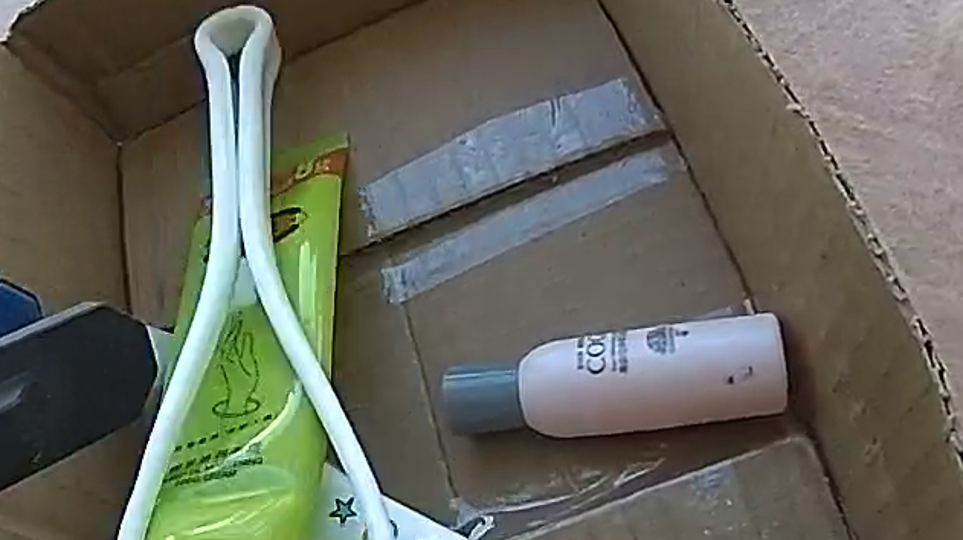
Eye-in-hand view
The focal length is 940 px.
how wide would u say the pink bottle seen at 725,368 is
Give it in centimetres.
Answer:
2 centimetres
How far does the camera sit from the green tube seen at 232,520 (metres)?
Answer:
0.16 metres
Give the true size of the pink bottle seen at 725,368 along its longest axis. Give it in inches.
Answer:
3 inches
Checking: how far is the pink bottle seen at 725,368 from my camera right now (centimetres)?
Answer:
17 centimetres
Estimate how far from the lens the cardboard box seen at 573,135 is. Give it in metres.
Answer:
0.22 metres
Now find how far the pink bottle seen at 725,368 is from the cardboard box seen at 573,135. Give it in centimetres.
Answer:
8 centimetres
